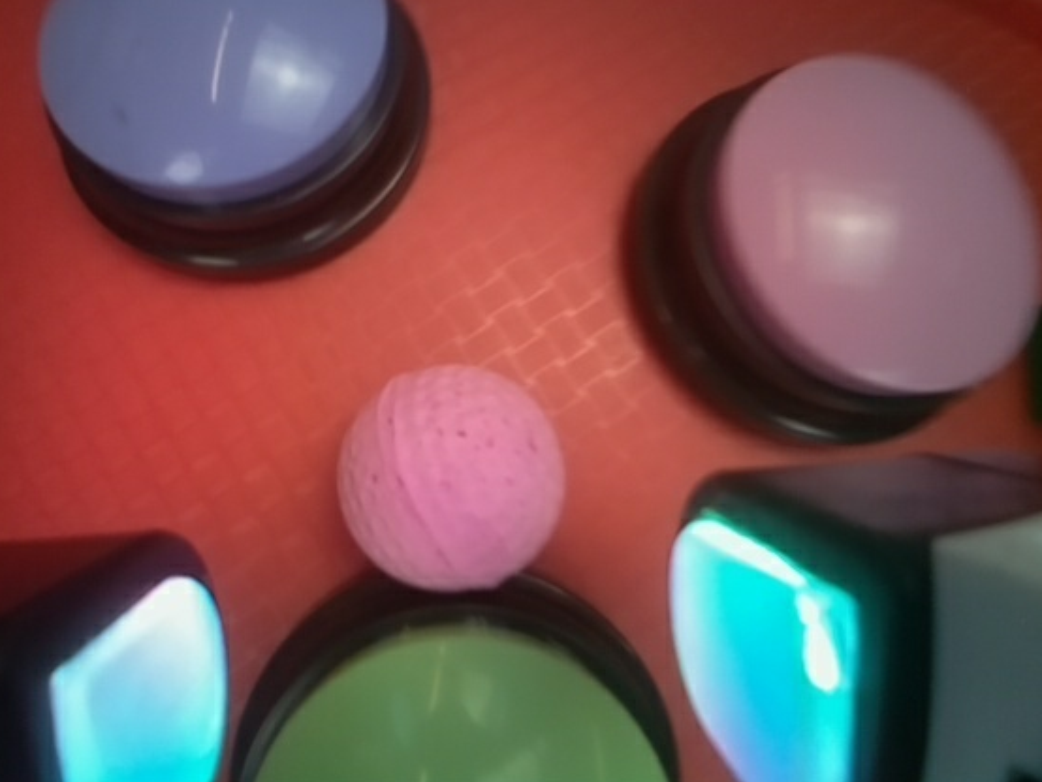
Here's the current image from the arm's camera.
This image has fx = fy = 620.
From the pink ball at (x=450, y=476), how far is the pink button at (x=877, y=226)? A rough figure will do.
Around 4 in.
